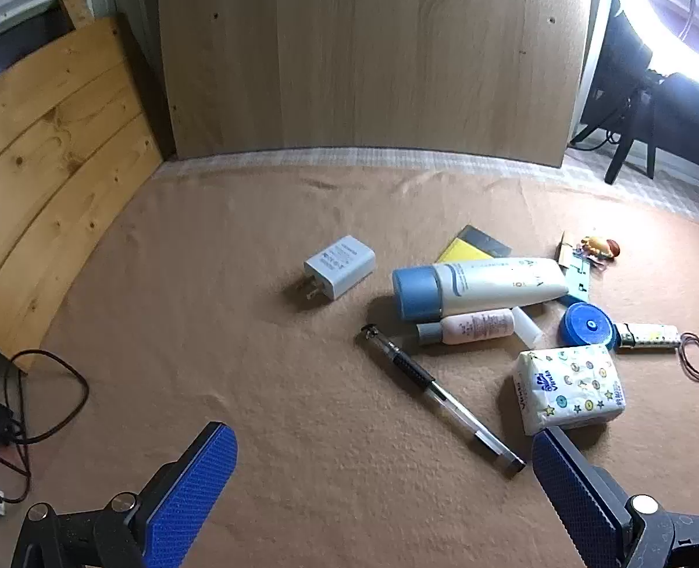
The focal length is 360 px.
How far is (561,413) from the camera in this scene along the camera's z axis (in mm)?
180

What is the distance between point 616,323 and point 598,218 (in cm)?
16.8

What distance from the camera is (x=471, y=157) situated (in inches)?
17.02

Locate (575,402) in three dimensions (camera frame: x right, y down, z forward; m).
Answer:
(0.141, 0.072, 0.183)

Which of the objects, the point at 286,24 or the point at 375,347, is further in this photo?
the point at 286,24

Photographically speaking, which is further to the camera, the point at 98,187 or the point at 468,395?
the point at 98,187

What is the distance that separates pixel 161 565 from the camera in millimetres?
52

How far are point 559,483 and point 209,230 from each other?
1.201 ft

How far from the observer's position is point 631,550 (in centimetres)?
3.8

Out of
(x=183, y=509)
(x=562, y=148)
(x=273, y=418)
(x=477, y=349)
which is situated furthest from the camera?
(x=562, y=148)

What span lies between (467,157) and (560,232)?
0.547ft

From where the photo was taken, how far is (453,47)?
0.351 m

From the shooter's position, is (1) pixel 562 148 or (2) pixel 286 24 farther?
(1) pixel 562 148

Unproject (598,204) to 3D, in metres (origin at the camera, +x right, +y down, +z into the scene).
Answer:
(0.306, -0.109, 0.362)

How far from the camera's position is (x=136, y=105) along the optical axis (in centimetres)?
42.2

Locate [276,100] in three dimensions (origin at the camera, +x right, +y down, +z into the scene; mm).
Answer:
(-100, -242, 421)

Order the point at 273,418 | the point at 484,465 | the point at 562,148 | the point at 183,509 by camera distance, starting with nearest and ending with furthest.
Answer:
the point at 183,509
the point at 484,465
the point at 273,418
the point at 562,148

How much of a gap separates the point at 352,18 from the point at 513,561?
53.1cm

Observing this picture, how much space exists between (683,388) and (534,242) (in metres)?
0.206

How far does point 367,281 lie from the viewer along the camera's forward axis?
0.967 feet

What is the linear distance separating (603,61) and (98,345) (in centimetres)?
75.9

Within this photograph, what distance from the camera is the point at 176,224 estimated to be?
0.371 meters

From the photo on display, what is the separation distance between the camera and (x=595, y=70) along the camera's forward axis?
40.4 cm
